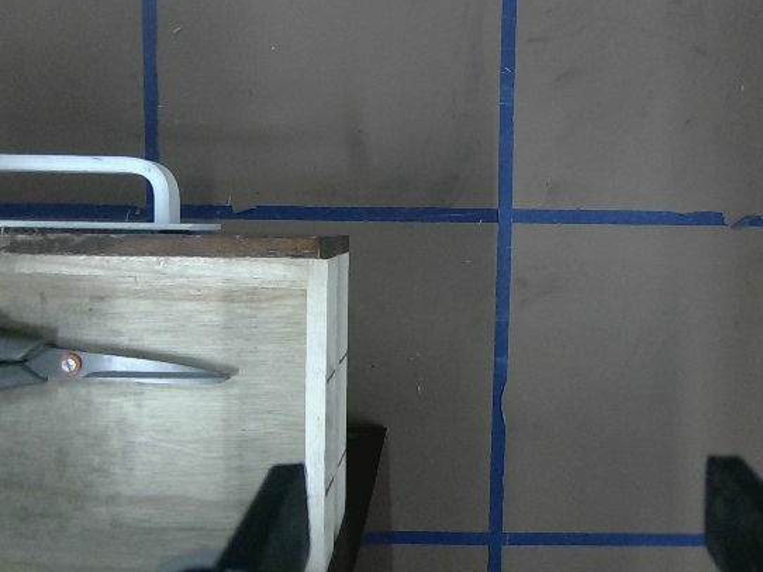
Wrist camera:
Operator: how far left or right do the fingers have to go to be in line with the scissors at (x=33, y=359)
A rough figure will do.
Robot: My estimate is 23cm left.
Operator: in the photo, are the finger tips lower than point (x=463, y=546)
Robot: No.
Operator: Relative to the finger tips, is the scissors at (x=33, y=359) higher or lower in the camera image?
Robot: The scissors at (x=33, y=359) is higher in the camera image.
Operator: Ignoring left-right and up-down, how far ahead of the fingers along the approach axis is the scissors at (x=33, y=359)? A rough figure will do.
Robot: It's 17cm.
